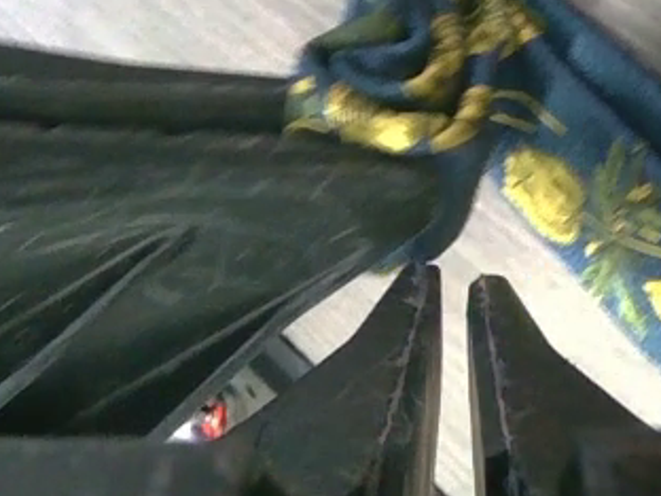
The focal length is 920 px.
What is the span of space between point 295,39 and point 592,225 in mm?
95

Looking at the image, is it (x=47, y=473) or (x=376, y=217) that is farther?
(x=376, y=217)

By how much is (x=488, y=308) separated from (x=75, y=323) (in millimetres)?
55

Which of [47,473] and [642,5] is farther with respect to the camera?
[642,5]

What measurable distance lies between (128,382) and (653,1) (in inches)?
3.81

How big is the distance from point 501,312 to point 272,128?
4.3 centimetres

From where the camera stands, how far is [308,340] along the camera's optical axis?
0.985 feet

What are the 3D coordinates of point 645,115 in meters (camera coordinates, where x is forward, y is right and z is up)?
(0.136, 0.049, 0.020)

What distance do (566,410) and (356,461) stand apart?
0.077 ft

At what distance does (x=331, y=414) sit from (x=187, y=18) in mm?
183

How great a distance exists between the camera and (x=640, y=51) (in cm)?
13.6

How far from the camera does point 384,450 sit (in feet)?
0.257

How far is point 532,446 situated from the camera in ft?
0.253

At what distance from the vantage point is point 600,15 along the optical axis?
0.454ft

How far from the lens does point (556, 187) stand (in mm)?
148

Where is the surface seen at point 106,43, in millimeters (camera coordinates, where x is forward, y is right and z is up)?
(301, -70, 65)

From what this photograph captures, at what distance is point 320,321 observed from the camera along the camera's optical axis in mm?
286

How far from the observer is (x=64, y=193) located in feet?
0.385

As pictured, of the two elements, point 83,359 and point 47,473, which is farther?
point 83,359

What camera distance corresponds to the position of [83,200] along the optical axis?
118 mm

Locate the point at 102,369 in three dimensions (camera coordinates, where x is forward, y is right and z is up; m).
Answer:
(0.141, -0.032, -0.017)
